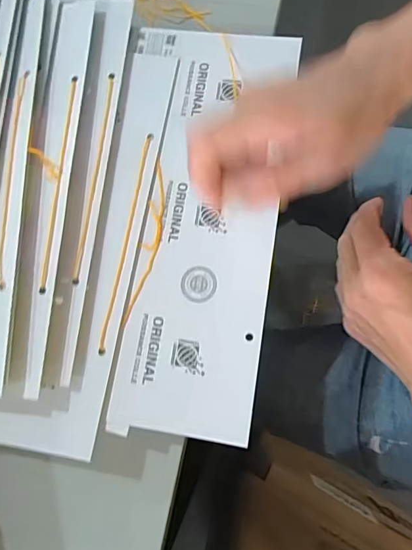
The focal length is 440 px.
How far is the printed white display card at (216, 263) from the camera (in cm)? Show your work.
Endpoints: (216, 33), (185, 438)
Real size ≈ 32.7 cm
Size in the image = √((216 - 185)² + (438 - 33)²) = 406 px
Distance from the camera = focal length × real size / size in the image = 440 × 32.7 / 406 = 35.4 cm
